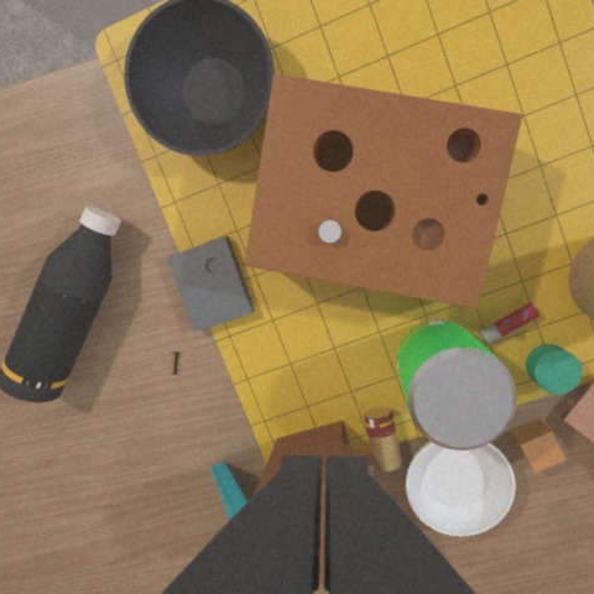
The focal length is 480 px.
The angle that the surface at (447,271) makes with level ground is 0°.
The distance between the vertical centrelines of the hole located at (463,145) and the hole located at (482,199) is 4 centimeters.
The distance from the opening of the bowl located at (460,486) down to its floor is 2 centimeters.
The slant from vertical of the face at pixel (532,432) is 1°.
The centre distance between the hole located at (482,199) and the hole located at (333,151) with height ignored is 11 centimeters.
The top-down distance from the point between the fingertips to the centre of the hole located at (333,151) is 11 centimeters.
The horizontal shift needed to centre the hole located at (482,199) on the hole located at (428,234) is 4 centimeters.
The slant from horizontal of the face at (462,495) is 0°.
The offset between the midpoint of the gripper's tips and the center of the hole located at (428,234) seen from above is 7 centimeters.
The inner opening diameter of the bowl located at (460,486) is 9 centimeters.
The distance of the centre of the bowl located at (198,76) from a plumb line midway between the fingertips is 21 centimeters.
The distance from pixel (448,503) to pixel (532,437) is 10 centimeters.
